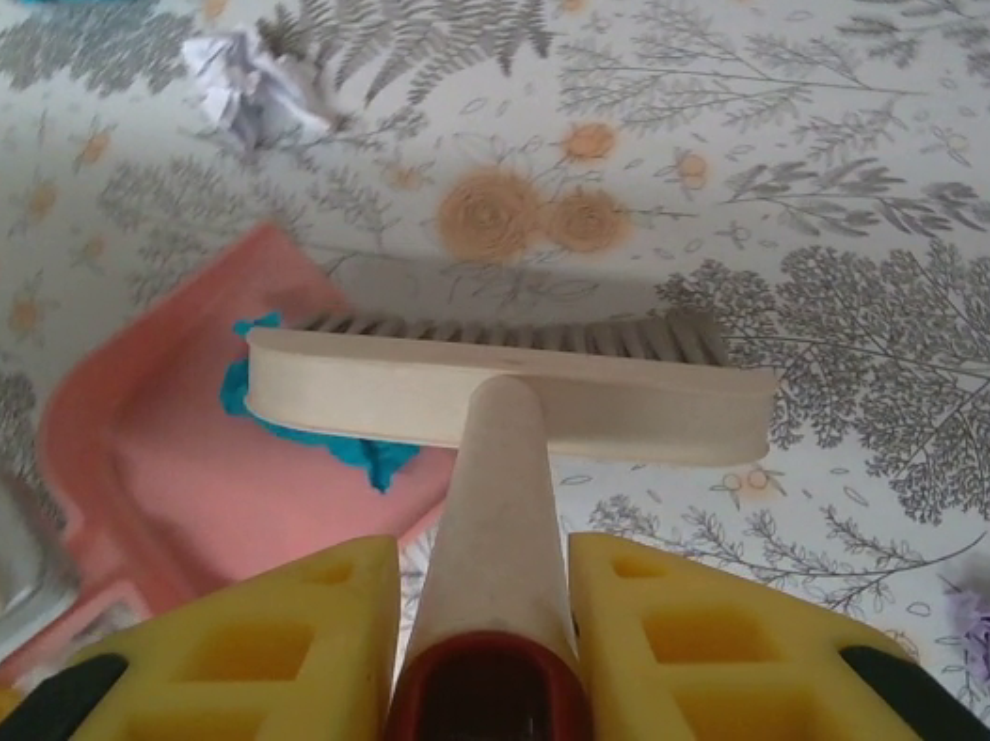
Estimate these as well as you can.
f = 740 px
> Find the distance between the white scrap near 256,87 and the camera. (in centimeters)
approximately 32.3 cm
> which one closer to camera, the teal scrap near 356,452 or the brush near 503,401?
the brush
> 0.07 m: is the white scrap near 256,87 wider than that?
no
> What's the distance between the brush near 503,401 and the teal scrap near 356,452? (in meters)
approximately 0.113 m
